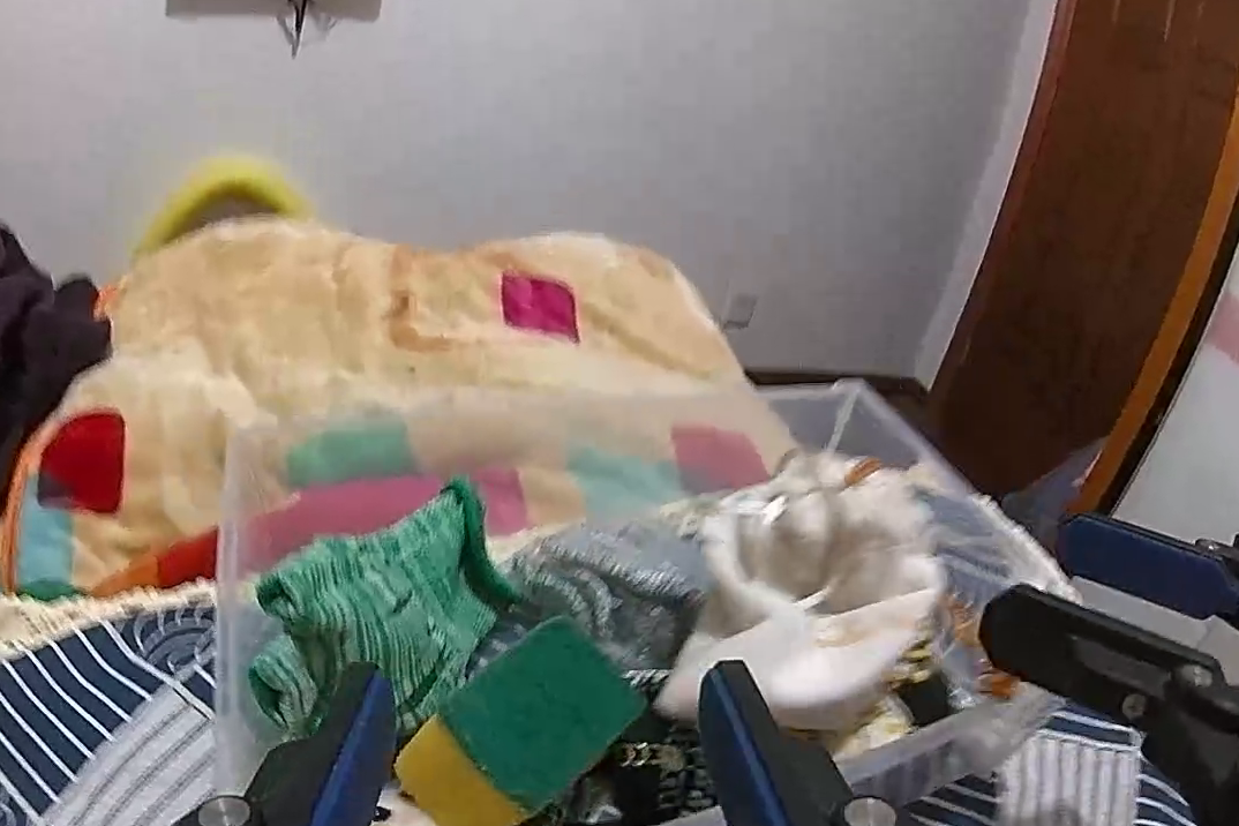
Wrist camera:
### 50 mm: is the green-topped yellow sponge wider than that? Format: JSON
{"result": false}

### How far apart are the green knitted glove @ [411, 594] and the white drawstring pouch @ [827, 573] in real space, point to point? (in mm) No need to be exact. Format: JSON
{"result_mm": 118}

### distance from camera to the green-topped yellow sponge? (in mm) No need to be exact. Format: JSON
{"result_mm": 163}

### Of the two, the white drawstring pouch and the green knitted glove, which is closest to the camera? Format: JSON
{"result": "white drawstring pouch"}

